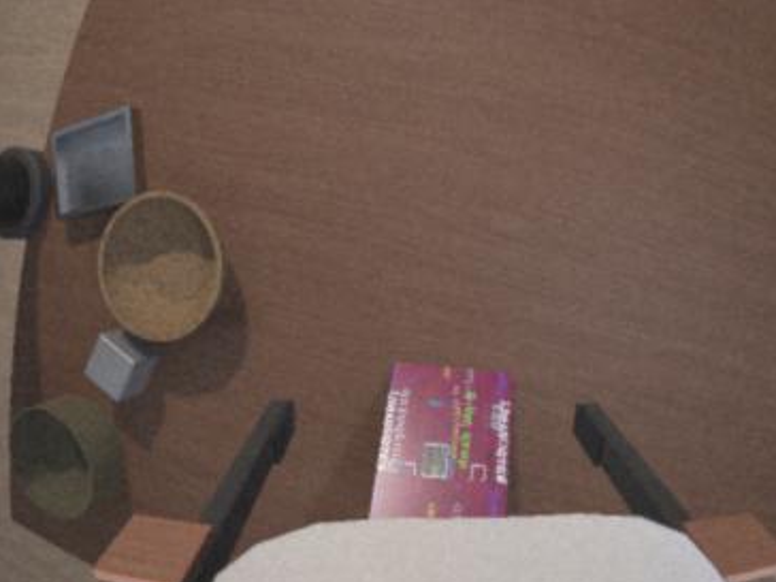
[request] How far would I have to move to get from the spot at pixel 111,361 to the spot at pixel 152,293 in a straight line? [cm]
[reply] roughly 6.6 centimetres
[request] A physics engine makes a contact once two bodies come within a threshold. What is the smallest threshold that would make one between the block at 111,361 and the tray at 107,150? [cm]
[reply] roughly 10.3 centimetres
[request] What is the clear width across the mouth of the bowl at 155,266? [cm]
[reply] roughly 10.5 centimetres
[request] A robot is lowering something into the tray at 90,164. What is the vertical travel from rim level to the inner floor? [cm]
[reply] roughly 1.3 centimetres
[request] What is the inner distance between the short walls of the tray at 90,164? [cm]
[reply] roughly 8.1 centimetres
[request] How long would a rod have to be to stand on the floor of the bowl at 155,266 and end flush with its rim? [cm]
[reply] roughly 3.3 centimetres
